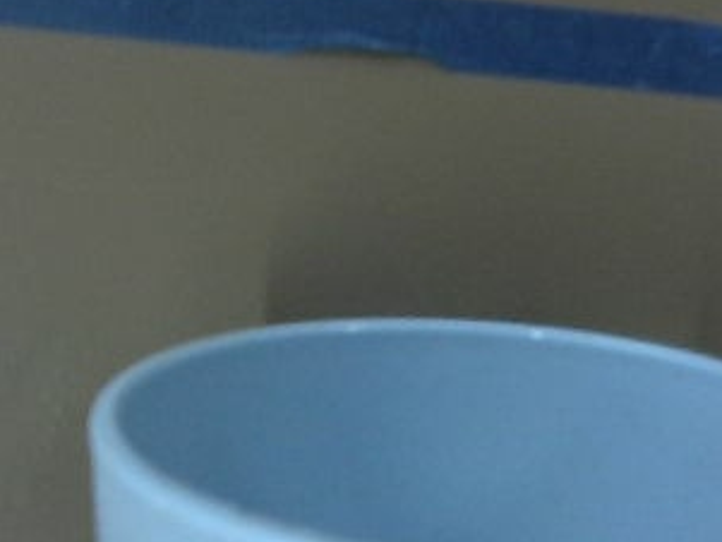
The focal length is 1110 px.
(1) How far is the surface at 25,351 to the surface at 279,152?
Options: 0.023 meters | 0.145 meters | 0.043 meters | 0.079 meters
Solution: 0.043 meters
(2) Along the viewing direction, how far away is the surface at 25,351?
Options: 0.146 meters | 0.267 meters
Solution: 0.146 meters
(3) Estimate the camera's range to the surface at 209,468.
Options: 0.138 meters | 0.064 meters
Solution: 0.138 meters
(4) How far is it from the surface at 449,468 over to the surface at 629,276?
Options: 0.038 meters | 0.054 meters
Solution: 0.038 meters
